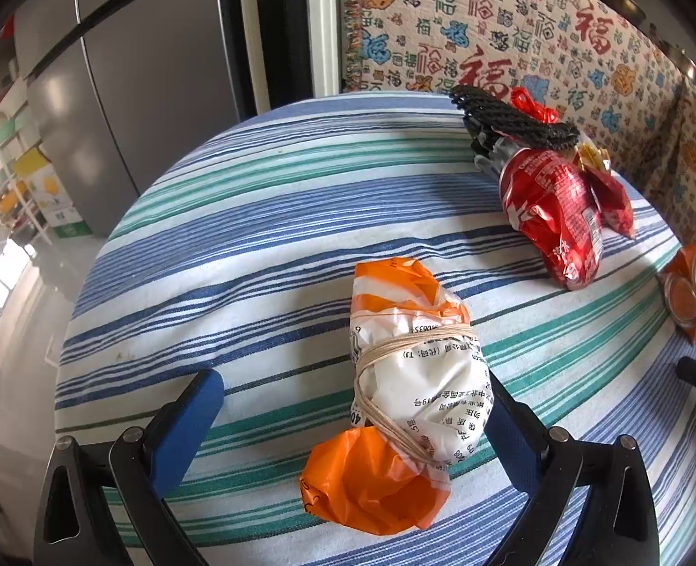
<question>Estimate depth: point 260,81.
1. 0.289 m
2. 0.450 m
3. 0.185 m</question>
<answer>2. 0.450 m</answer>
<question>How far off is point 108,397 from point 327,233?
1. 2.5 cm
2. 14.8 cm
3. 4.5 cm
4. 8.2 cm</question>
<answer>2. 14.8 cm</answer>
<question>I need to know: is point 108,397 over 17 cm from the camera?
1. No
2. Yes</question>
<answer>1. No</answer>
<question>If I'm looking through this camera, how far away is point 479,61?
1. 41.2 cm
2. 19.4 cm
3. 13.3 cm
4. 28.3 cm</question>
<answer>1. 41.2 cm</answer>
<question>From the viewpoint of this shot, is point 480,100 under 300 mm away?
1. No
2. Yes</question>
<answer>2. Yes</answer>
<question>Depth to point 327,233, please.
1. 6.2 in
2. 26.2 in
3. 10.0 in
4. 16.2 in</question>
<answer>1. 6.2 in</answer>
